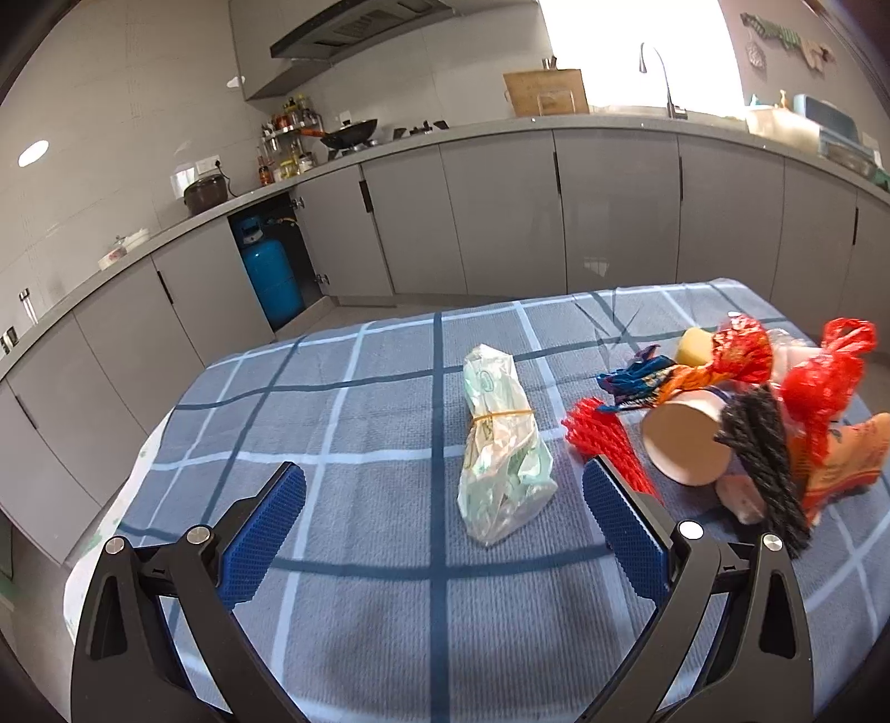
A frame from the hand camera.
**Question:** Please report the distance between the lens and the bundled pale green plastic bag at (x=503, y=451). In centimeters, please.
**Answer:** The camera is 22.6 cm from the bundled pale green plastic bag at (x=503, y=451).

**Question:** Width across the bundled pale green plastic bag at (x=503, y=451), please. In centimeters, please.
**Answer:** I'd say 5.9 cm.

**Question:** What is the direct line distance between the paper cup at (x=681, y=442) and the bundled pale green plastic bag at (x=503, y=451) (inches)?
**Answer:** Best guess: 5.1 in.

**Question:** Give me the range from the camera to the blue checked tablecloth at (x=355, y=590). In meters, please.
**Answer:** Approximately 0.186 m.

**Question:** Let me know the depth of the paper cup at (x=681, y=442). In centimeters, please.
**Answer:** It's about 19.2 cm away.

